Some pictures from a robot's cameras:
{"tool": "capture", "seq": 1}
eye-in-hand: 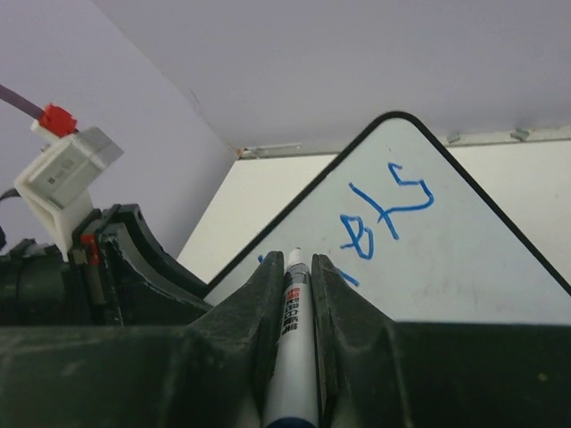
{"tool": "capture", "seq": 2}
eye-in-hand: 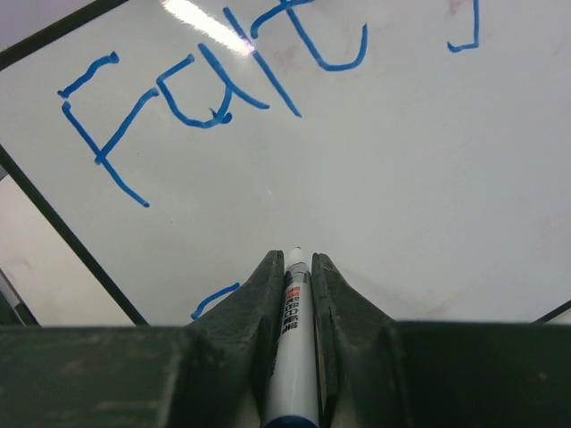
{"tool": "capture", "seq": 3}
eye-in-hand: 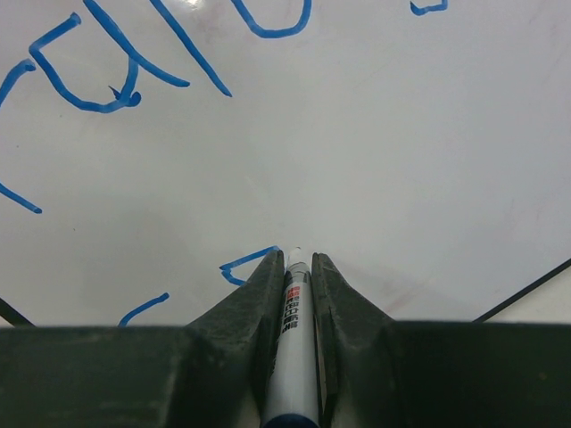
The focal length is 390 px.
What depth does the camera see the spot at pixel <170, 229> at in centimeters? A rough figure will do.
~18 cm
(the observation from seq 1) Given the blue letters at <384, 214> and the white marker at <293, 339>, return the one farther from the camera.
the blue letters
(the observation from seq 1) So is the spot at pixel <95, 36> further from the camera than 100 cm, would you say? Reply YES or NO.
NO
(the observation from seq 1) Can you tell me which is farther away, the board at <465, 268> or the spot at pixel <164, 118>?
the spot at pixel <164, 118>
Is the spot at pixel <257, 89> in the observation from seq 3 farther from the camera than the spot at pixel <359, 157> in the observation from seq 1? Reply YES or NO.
NO
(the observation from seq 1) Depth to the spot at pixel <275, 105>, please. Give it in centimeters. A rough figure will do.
~76 cm
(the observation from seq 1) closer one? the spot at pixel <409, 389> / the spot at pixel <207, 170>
the spot at pixel <409, 389>
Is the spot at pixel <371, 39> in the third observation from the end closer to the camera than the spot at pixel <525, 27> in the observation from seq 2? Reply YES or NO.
NO
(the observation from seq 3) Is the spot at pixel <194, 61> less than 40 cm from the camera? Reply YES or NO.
YES
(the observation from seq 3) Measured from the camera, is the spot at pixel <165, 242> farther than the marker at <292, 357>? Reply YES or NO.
YES
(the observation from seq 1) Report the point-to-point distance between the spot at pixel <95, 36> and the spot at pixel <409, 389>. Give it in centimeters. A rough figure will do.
~85 cm
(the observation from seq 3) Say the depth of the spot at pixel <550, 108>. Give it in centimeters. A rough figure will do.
~21 cm
